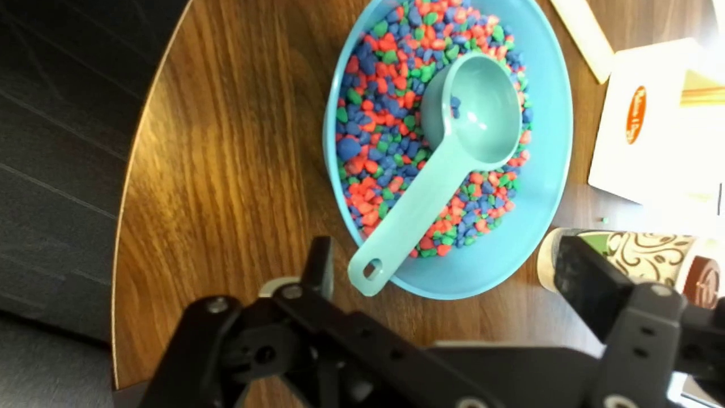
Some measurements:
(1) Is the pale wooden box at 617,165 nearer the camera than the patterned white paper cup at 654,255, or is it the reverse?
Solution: The patterned white paper cup.
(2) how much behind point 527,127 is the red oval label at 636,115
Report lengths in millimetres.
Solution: 107 mm.
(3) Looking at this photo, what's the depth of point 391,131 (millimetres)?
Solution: 226 mm.
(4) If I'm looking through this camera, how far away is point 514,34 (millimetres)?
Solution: 256 mm.
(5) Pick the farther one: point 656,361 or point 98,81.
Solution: Point 98,81.
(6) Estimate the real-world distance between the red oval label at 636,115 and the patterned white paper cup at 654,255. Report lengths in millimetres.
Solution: 147 mm.
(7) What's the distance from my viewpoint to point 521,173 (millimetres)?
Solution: 277 mm.
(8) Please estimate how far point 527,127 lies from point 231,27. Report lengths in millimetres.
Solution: 186 mm.
